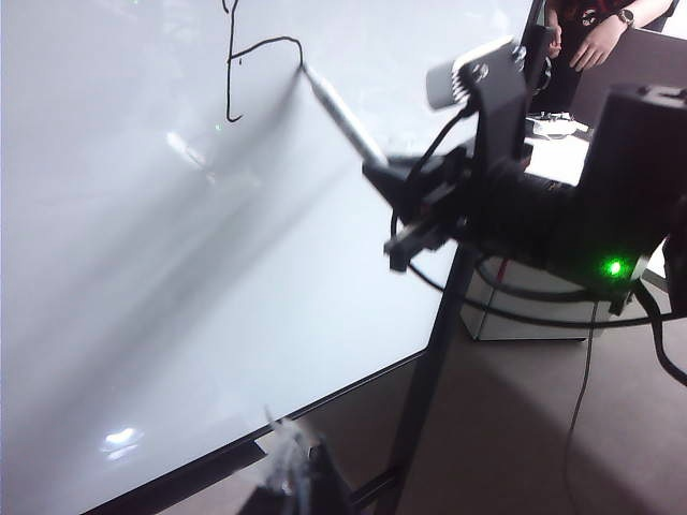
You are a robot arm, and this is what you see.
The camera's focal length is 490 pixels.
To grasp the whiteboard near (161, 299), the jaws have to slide left.
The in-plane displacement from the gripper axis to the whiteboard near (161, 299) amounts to 16 cm to the left and 16 cm down.
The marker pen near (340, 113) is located 39 cm from the end effector's fingertips.
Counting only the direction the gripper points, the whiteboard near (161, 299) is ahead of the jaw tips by 29 cm.
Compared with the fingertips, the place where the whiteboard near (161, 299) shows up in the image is higher.
